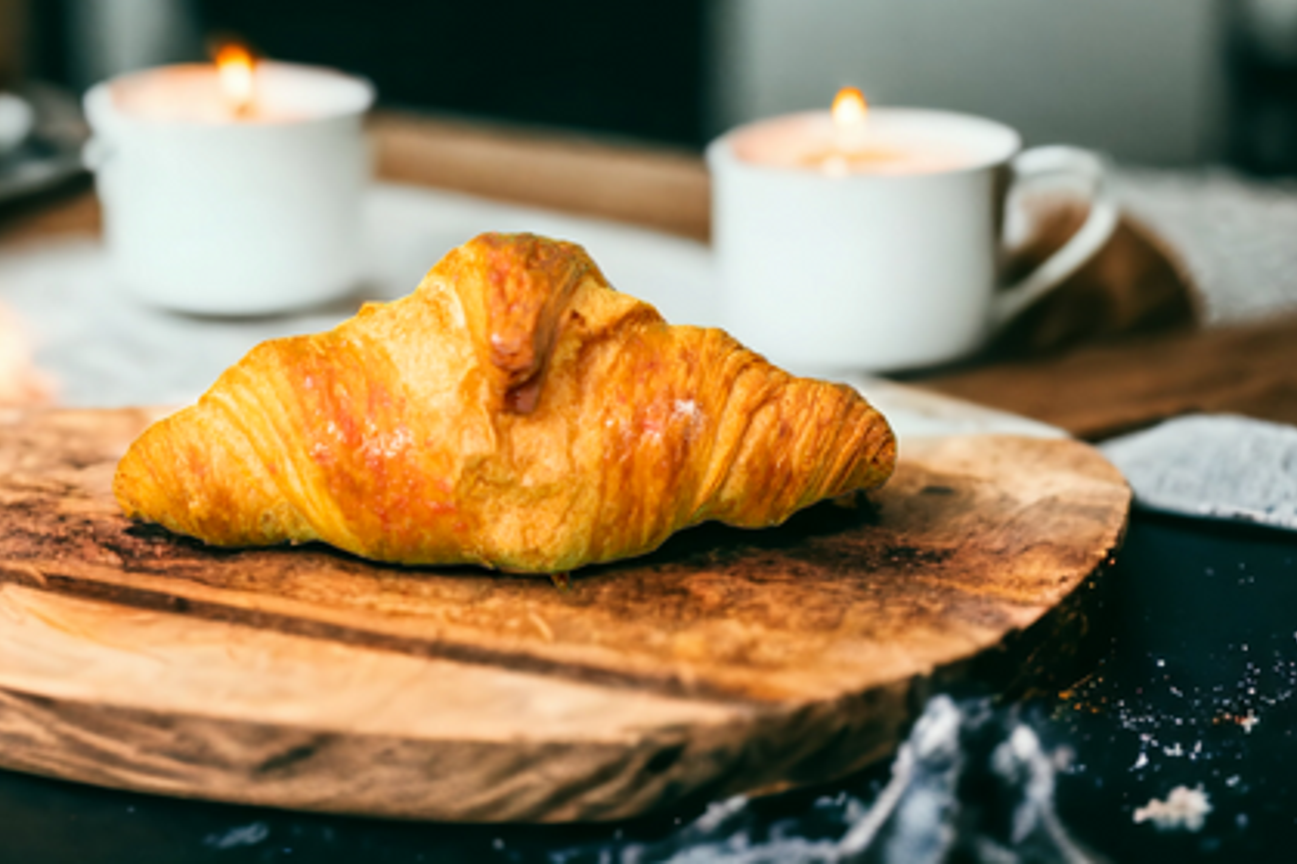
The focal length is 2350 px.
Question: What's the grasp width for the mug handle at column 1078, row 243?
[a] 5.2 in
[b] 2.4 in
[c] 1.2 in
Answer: c

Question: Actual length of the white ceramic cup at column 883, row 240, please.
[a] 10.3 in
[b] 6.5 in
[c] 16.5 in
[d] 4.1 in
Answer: d

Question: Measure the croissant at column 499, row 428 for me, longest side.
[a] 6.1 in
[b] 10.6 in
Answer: a

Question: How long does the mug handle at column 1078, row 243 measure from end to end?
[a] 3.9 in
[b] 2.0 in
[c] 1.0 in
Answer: b

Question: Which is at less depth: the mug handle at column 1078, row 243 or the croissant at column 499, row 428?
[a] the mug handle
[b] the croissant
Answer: b

